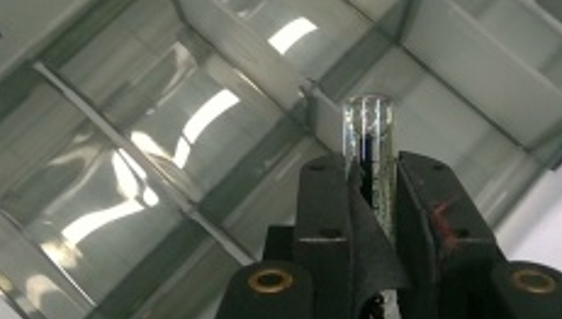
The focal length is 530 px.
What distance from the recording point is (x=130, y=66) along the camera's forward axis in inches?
7.85

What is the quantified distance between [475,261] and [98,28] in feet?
0.46

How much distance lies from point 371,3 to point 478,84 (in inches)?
1.91

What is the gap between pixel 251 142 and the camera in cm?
19.1

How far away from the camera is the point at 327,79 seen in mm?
156

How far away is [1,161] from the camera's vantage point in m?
0.19

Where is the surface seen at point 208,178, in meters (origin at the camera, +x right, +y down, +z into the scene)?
(-0.025, 0.007, 0.188)

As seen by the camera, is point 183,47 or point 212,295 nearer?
point 212,295

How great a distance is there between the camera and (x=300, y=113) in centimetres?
15.8

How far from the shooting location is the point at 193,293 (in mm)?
179

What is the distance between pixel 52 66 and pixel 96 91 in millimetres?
36

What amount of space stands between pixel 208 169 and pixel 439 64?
0.297 ft

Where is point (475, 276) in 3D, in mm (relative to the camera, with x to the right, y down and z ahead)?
(26, 16, 69)

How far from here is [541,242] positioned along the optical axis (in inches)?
7.05

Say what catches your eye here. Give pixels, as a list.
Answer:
- dark blue core (368,159)

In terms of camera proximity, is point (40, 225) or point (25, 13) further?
point (25, 13)

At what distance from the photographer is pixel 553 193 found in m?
0.18
